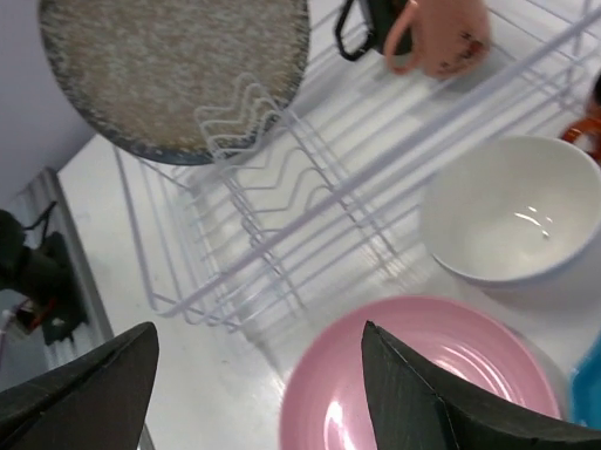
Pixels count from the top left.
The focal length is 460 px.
### Straight-line distance, gripper fingertips to the white bowl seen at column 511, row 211? No need to be exact.
12 in

### What's the distance between the gripper's fingertips and the pink plate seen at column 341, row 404? No need to be exact.
10 in

